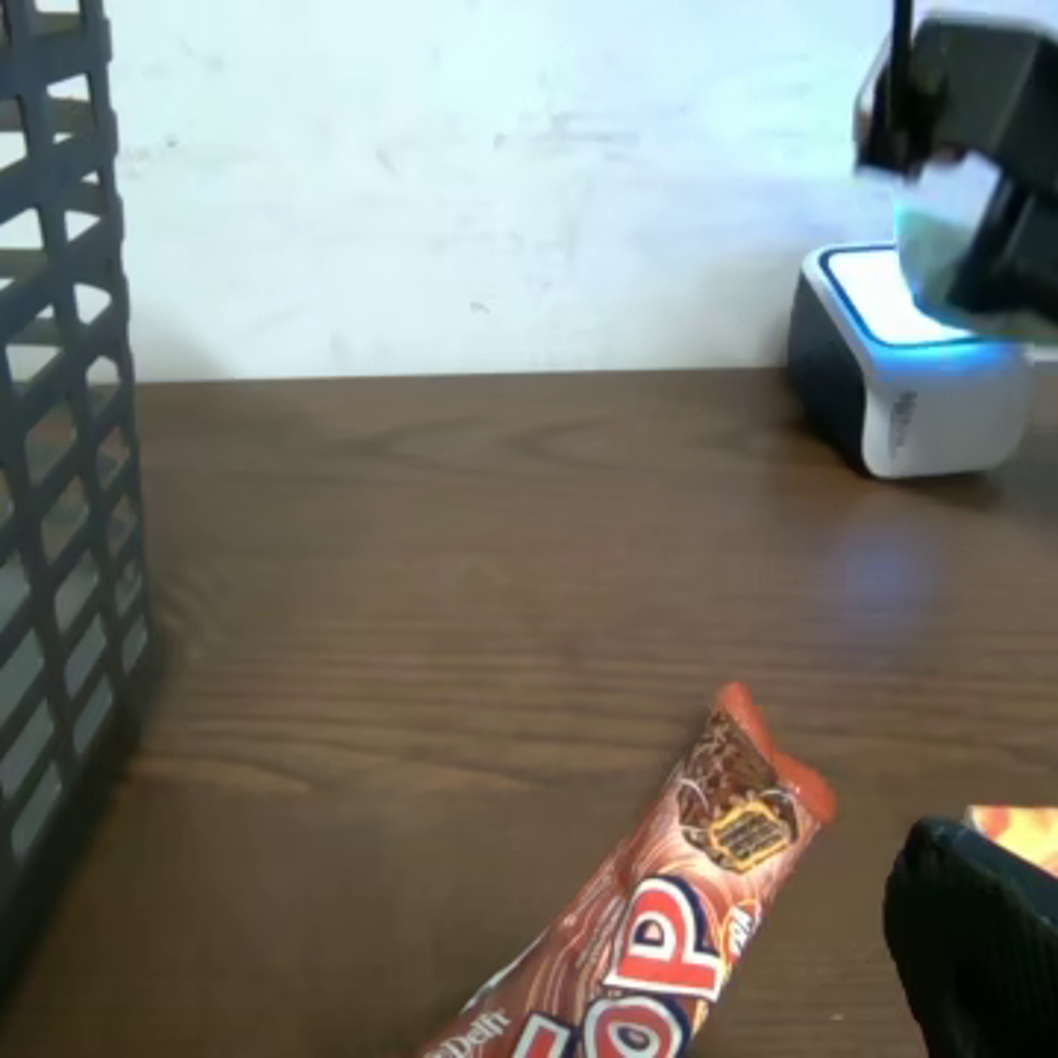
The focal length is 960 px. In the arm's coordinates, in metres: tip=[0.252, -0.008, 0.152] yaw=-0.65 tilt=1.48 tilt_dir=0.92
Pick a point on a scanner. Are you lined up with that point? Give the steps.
Scanner: pixel (906, 371)
Going straight down, the gripper lands: below the picture
Offset right in the picture ≈ 0.223 m
Offset up in the picture ≈ 0.362 m
Picture right, in the arm's axes = (cos(yaw), sin(yaw)) = (cos(-0.65), sin(-0.65)) = (0.796, -0.605)
Picture up, in the arm's axes = (-sin(yaw), cos(yaw)) = (0.605, 0.796)
Move = offset right * picture right + offset up * picture up = 0.223 * (0.796, -0.605) + 0.362 * (0.605, 0.796) = (0.397, 0.153) m
Target = tip + move = (0.252, -0.008) + (0.397, 0.153) = (0.649, 0.145) m
Length of the move = sqrt(0.397^2 + 0.153^2) = 0.425 m
Lined up (within 0.02 m)? 0.425 >= 0.02, so no
